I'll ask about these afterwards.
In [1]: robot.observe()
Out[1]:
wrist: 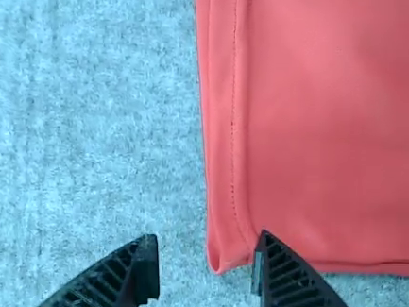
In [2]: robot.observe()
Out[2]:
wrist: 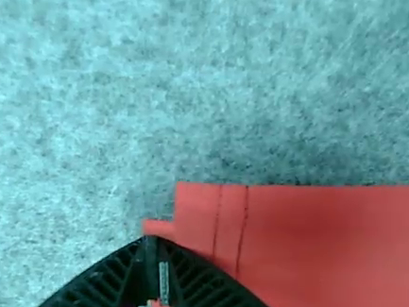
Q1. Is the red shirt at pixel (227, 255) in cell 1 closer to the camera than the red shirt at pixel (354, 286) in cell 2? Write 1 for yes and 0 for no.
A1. 0

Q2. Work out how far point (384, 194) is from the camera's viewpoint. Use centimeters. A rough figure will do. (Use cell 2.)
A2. 11 centimetres.

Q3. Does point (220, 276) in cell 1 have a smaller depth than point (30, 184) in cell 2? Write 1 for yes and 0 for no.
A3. 0

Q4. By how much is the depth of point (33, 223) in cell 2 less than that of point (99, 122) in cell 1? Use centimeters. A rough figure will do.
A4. 9 centimetres.

